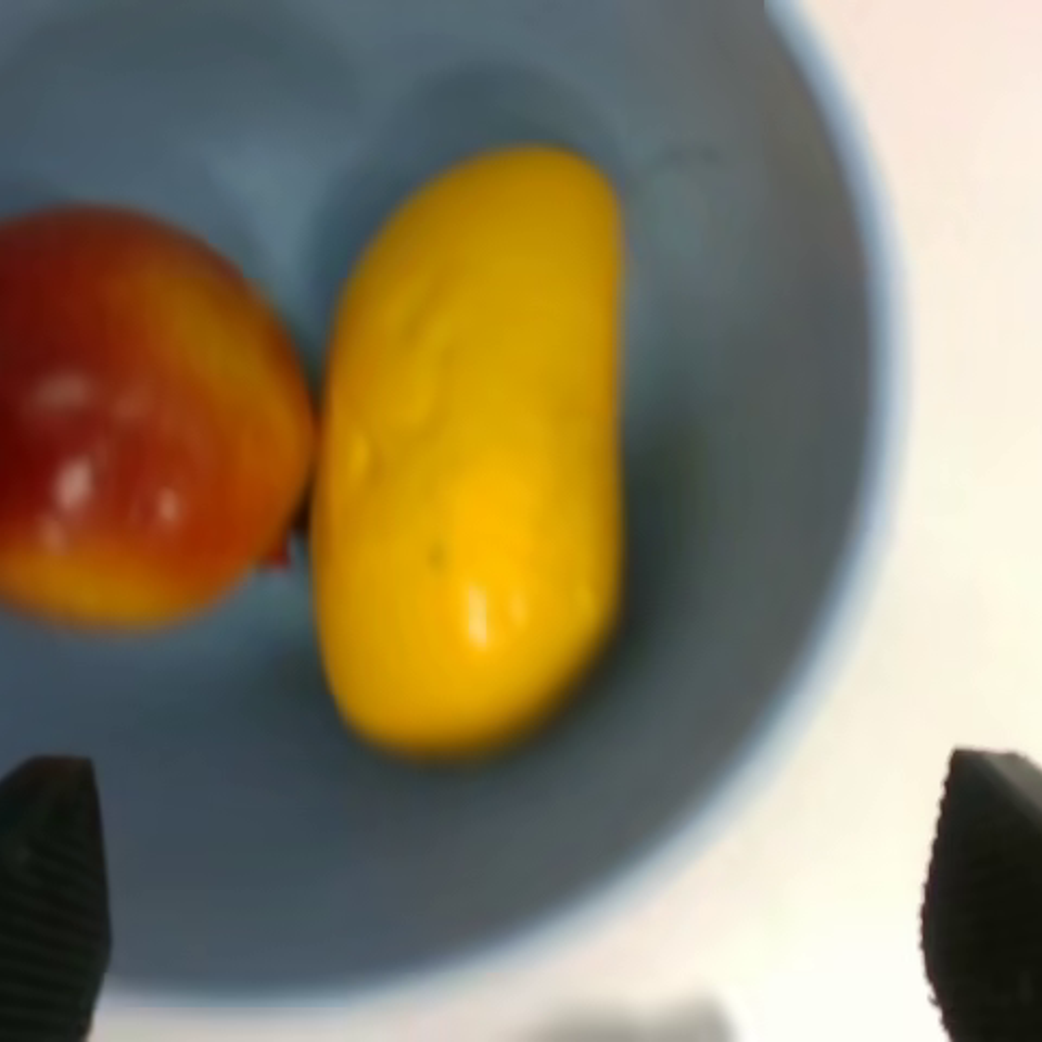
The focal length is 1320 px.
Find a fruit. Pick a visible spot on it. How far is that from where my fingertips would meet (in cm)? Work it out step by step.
Where the fingertips would meet: at (518, 852), depth: about 12.0 cm
Fruit: at (469, 456), depth: about 21.9 cm
Forward = object depth - fingertip depth = 21.9 - 12.0 = 9.9 cm
Right of the fingertips: about -0.6 cm
Down from the fingertips: about -4.1 cm
Distance = sqrt(forward^2 + right^2 + down^2) = sqrt(9.9^2 + (-0.6)^2 + (-4.1)^2) = 10.7 cm
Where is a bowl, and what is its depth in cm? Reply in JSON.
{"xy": [291, 862], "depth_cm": 22.3}
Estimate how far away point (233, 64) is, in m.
0.258
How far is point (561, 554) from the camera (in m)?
0.224
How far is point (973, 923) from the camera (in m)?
0.111
